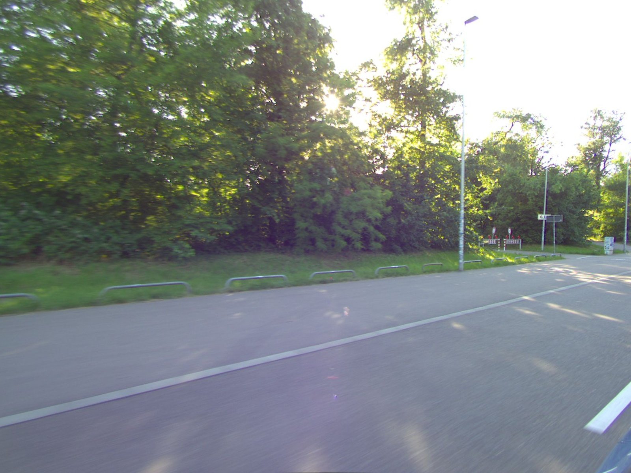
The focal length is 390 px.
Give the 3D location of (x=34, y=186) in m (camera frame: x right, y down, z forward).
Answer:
(-8.78, -1.51, 12.55)

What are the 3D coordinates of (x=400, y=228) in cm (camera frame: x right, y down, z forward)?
(483, -41, 2201)

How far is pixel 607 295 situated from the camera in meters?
9.33

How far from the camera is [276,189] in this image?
16.1 meters

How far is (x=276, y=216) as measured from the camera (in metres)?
16.0

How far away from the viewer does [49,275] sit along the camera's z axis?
1087 centimetres

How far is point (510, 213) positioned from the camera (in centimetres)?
3667

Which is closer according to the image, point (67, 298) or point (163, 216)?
point (67, 298)

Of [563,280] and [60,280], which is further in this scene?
[563,280]

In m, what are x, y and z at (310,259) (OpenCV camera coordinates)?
(-0.18, 0.93, 16.31)

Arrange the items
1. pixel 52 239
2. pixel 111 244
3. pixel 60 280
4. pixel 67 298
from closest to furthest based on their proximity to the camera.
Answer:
1. pixel 67 298
2. pixel 60 280
3. pixel 52 239
4. pixel 111 244

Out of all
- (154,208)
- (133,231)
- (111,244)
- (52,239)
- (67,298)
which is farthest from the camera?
(154,208)

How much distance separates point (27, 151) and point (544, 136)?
135ft

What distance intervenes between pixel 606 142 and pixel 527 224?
159 ft

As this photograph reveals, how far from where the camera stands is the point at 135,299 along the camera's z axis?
28.7ft

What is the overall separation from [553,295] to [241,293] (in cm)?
769

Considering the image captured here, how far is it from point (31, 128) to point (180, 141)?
4.62 meters

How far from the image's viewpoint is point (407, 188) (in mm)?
22212

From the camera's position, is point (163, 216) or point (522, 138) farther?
point (522, 138)

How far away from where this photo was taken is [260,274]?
487 inches

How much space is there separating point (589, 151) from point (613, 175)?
1711 centimetres

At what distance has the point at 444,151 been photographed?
22.8 m

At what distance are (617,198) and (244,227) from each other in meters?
54.8
